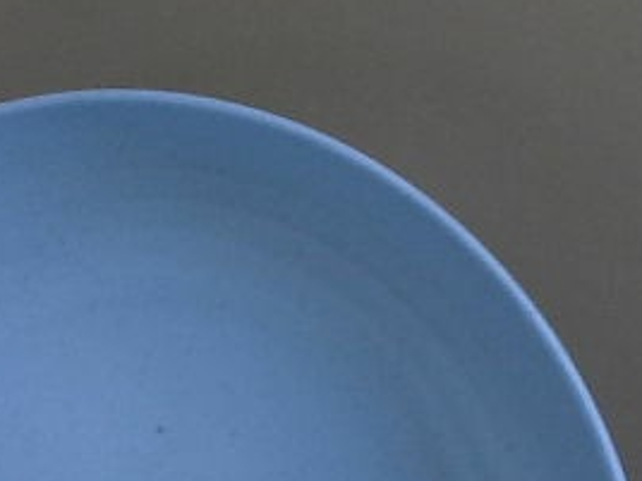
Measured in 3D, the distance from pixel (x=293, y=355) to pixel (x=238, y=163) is 4.5 centimetres.
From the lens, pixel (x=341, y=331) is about 24.9 centimetres away.
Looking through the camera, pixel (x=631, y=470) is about 24.1 centimetres away.
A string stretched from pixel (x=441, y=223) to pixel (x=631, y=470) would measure 6.9 centimetres.
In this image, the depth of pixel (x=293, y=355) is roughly 25.3 centimetres.
